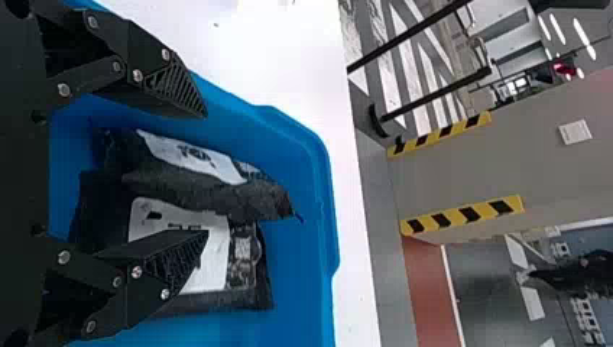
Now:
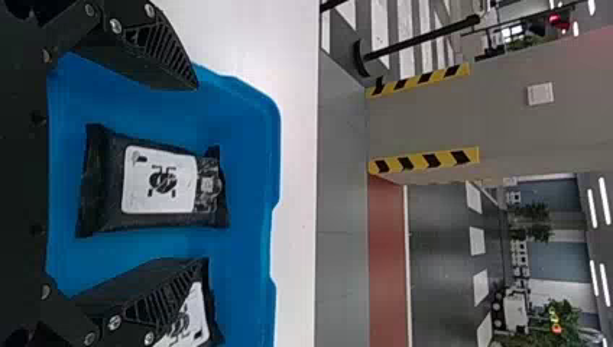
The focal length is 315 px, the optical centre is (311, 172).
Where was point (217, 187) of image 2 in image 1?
[256, 251]
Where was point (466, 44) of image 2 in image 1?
[476, 98]
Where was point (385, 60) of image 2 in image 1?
[400, 119]
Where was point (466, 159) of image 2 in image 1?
[508, 209]
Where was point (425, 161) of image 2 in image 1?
[463, 215]
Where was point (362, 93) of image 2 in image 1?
[383, 153]
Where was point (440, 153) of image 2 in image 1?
[477, 206]
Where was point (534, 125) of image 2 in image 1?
[577, 164]
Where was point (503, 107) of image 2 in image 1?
[537, 150]
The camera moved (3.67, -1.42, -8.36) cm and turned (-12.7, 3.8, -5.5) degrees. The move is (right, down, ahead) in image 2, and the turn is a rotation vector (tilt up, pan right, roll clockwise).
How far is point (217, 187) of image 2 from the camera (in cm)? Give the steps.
In image 1: (256, 251)
Lens distortion: small
With the camera's turn undone = (256, 251) rotated by (12.7, -3.8, 5.5) degrees = (232, 174)
Shift in x = 232 - 217 = 15 px
Pixels from centre = 232 - 311 = -79 px
Depth = (focal length * move right - pixels from centre * move ahead) / shift = (315 * 3.67 - (-79) * (-8.36)) / 15 = (1156.05 - 660.44) / 15 = 495.61 / 15 = 33.0 cm
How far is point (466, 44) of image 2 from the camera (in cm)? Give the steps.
In image 1: (476, 98)
Lens distortion: small
With the camera's turn undone = (476, 98) rotated by (12.7, -3.8, 5.5) degrees = (471, 40)
Shift in x = 471 - 466 = 5 px, too small to triangulate
Depth ≈ 685.9 cm
